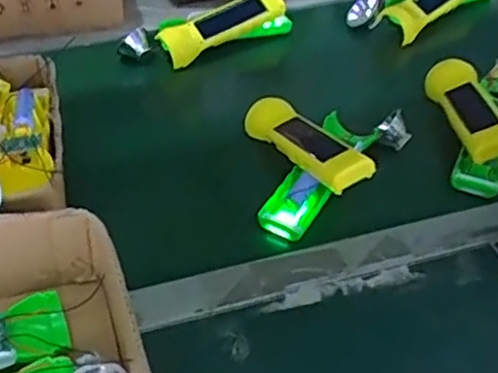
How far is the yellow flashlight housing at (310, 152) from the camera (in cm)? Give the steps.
Endpoints: (252, 104), (365, 179)
True size ≈ 12.7 cm
Apparent size = √((365 − 252)² + (179 − 104)²) = 136 px
Focal length ≈ 630 px
Depth = focal length × true size ÷ apparent size = 630 × 12.7 ÷ 136 = 58.8 cm
